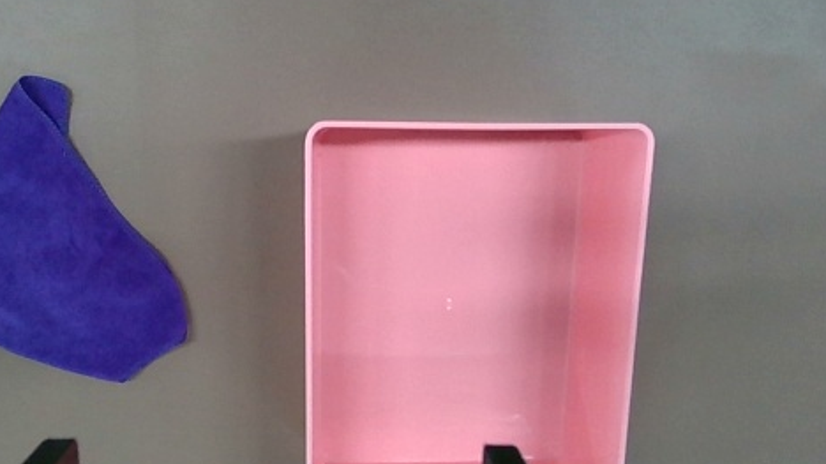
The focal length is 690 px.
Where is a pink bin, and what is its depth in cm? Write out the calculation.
Position in the image: (475, 249)
Opposite edges: (307, 333), (634, 333)
Apparent size = 634 - 307 = 327 px
True size ≈ 25.9 cm
Depth = focal length · true size / apparent size = 690 · 25.9 / 327 = 54.7 cm
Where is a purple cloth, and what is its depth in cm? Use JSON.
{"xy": [59, 281], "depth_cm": 57.4}
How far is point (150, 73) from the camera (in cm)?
54.8
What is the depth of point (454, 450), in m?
0.61
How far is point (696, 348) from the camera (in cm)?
60.4
